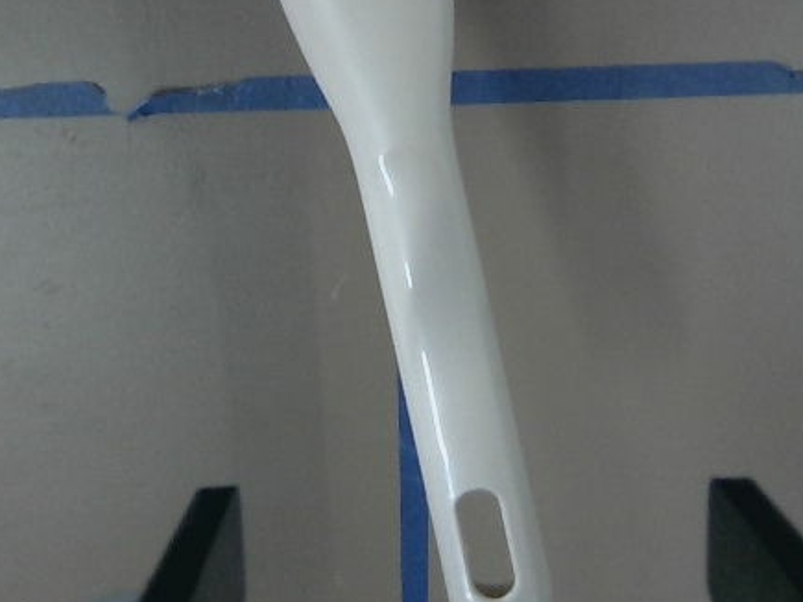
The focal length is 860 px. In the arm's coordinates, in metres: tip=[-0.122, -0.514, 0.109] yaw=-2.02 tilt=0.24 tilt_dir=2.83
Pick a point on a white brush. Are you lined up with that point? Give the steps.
White brush: pixel (421, 276)
Going straight down, the gripper lands at: (456, 417)
Error right in the image ≈ -0.006 m
Error up in the image ≈ 0.030 m
Image right, in the arm's axes = (cos(yaw), sin(yaw)) = (cos(-2.02), sin(-2.02)) = (-0.434, -0.901)
Image up, in the arm's axes = (-sin(yaw), cos(yaw)) = (0.901, -0.434)
Move = error right · image right + error up · image up = -0.006 · (-0.434, -0.901) + 0.030 · (0.901, -0.434) = (0.030, -0.008) m
Goal = tip + move = (-0.122, -0.514) + (0.030, -0.008) = (-0.092, -0.522) m
Length of the move = √(0.030² + (-0.008)²) = 0.031 m
Lined up (within 0.02 m)? 0.031 ≥ 0.02, so no
